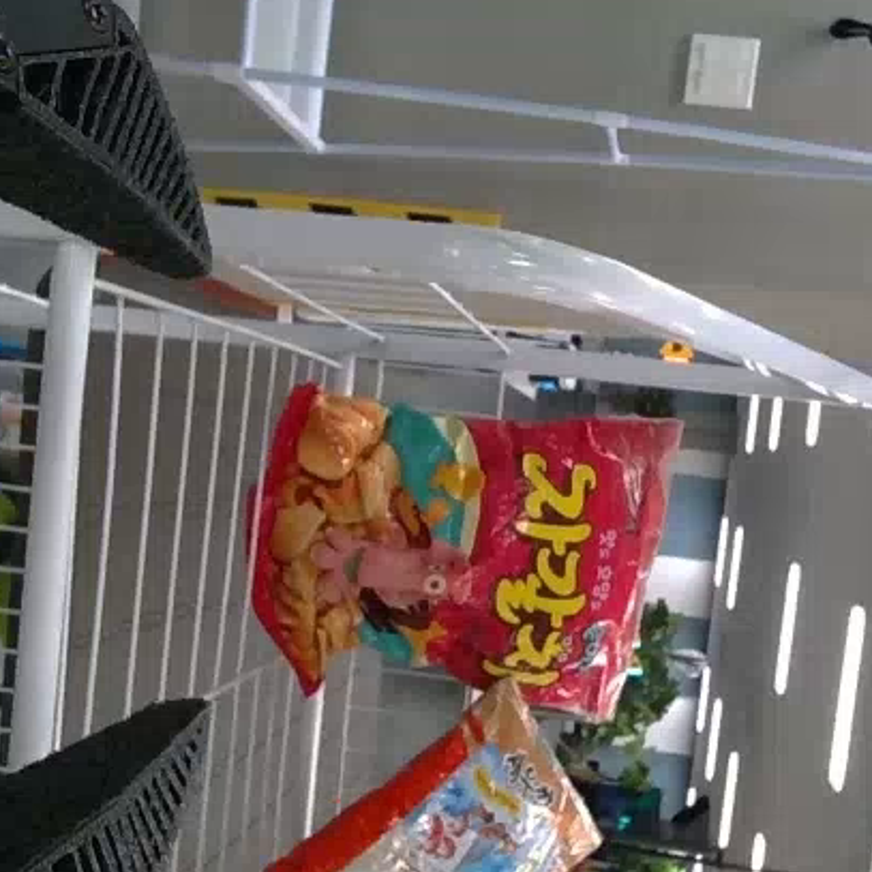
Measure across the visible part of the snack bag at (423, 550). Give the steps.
Real span ≈ 20.5 cm
Opposite edges: (260, 534), (648, 573)
Apparent span = √((648 - 260)² + (573 - 534)²) = 390 px
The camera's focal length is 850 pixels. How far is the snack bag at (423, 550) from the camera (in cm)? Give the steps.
Depth = focal length × real span / apparent span = 850 × 20.5 / 390 = 44.7 cm
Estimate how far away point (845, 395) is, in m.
0.436
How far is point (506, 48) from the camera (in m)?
1.515
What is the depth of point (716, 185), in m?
1.465
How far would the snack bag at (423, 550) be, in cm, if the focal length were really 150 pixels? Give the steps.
Depth = focal length × real span / apparent span = 150 × 20.5 / 390 = 7.9 cm
